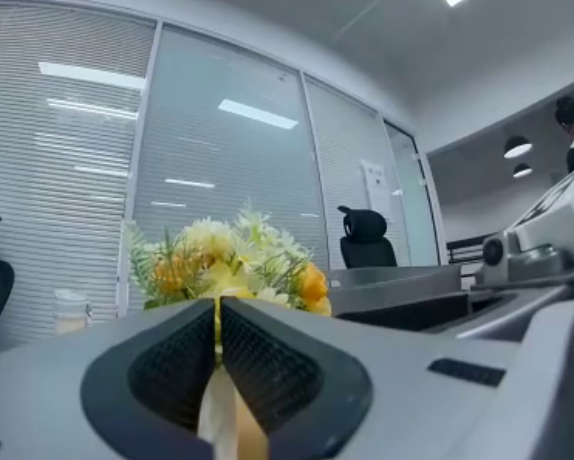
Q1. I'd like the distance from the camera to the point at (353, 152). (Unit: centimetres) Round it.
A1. Approximately 174 cm.

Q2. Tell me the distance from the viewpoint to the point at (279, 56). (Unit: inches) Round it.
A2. I'd estimate 56 in.

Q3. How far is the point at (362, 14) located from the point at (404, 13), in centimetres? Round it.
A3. 99 cm

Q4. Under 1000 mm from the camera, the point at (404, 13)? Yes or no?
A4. no

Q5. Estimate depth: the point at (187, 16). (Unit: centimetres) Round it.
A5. The depth is 97 cm.

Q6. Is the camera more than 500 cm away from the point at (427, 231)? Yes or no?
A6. no

